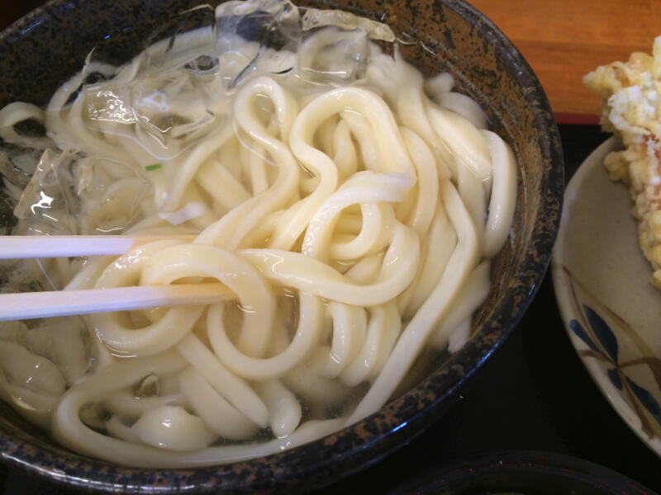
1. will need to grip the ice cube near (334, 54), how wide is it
1.1 in
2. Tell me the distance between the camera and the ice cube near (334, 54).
13.0 in
